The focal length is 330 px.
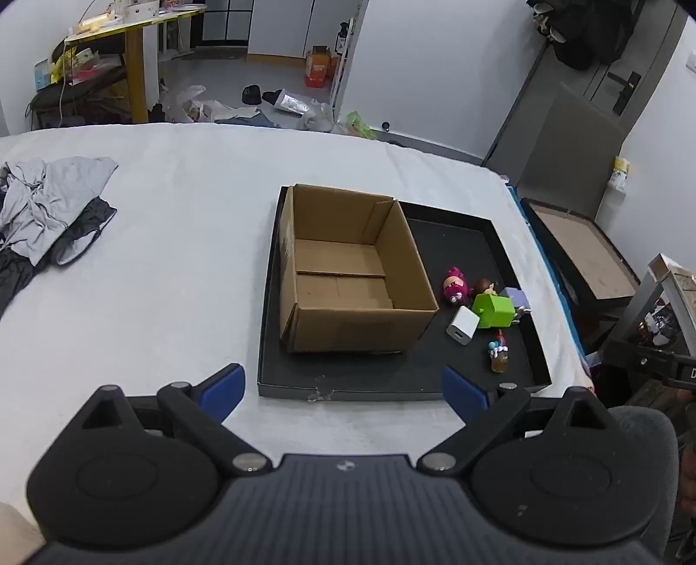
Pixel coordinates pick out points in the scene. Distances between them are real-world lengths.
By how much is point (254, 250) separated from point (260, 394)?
0.716 feet

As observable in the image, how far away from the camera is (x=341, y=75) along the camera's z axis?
4.928ft

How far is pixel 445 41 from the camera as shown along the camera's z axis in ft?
3.854

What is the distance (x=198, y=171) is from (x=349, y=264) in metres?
0.364

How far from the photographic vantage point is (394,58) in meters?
1.278

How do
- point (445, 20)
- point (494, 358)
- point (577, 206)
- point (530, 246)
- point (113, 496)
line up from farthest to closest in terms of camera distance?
1. point (445, 20)
2. point (577, 206)
3. point (530, 246)
4. point (494, 358)
5. point (113, 496)

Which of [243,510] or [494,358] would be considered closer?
[243,510]

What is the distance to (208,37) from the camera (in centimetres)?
228.9

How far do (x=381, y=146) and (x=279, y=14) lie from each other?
7.334 ft

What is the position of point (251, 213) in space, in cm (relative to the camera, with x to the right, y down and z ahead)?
(-15.6, -12.9, 51.6)

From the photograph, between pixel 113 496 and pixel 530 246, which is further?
pixel 530 246

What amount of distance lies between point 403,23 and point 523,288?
136.7cm

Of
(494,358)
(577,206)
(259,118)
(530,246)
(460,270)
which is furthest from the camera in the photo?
(259,118)

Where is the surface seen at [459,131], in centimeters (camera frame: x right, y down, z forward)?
(65.1, -91.0, 161.1)

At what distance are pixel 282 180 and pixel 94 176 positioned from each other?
41.1 centimetres

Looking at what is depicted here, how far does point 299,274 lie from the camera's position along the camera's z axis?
440mm

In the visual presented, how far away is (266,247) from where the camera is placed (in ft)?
1.563

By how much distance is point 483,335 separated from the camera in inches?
18.30

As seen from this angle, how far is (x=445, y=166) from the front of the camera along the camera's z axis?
752 millimetres

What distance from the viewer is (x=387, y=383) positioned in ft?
1.274

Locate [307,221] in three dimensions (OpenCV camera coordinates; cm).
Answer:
(-5.4, -9.8, 45.6)

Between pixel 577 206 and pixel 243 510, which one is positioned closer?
pixel 243 510

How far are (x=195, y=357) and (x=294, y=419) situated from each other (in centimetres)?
13.8
